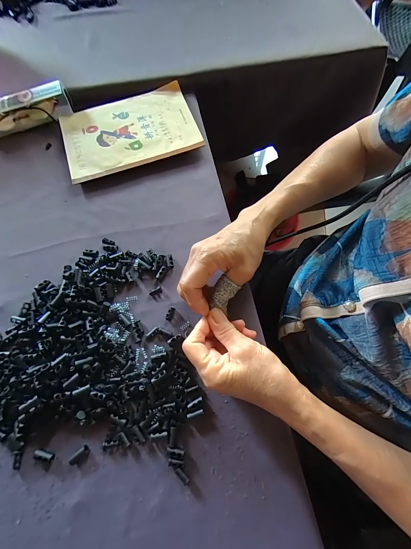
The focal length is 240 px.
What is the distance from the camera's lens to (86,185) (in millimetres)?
358

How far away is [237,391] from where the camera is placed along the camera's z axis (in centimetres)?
21.1

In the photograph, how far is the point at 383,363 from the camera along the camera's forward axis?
22.5 cm

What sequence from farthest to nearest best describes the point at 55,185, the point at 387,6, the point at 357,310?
the point at 387,6
the point at 55,185
the point at 357,310

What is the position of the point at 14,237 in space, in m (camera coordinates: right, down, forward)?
(-0.271, -0.052, 0.336)

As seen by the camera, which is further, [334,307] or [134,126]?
[134,126]

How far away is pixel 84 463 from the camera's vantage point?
0.798ft

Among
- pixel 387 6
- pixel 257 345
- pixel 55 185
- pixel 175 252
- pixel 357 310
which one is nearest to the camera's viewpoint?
pixel 257 345

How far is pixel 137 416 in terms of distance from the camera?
249mm

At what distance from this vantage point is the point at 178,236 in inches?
12.97

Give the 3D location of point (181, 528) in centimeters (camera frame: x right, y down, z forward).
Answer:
(-2.3, 24.0, 22.4)

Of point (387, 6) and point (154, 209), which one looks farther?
point (387, 6)

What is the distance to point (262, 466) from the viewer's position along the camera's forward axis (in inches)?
9.39

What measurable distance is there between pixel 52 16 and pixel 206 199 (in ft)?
1.839

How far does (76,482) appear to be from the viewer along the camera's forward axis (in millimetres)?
238

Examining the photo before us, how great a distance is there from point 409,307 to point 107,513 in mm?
343

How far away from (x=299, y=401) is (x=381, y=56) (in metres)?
0.629

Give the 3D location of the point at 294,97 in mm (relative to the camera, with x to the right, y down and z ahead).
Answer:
(191, -378, 506)

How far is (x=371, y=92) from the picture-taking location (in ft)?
1.699

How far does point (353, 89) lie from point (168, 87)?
0.401m

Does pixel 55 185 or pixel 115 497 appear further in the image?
pixel 55 185

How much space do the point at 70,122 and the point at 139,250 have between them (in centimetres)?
26.6

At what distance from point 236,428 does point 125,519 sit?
134 mm
